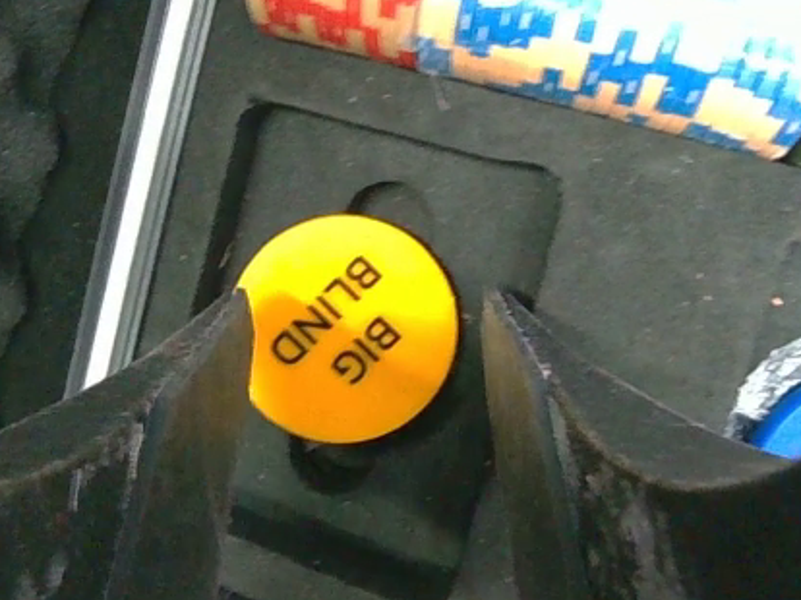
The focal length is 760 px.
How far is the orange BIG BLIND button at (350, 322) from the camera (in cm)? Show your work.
Actual size ≈ 4.5 cm
Endpoints: (339, 216), (363, 439)
Size in the image = √((363 - 339)² + (439 - 216)²) = 224 px
Distance from the camera = focal length · actual size / size in the image = 760 · 4.5 / 224 = 15.3 cm
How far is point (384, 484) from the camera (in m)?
0.168
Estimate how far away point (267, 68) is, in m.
0.156
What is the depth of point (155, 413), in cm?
8.9
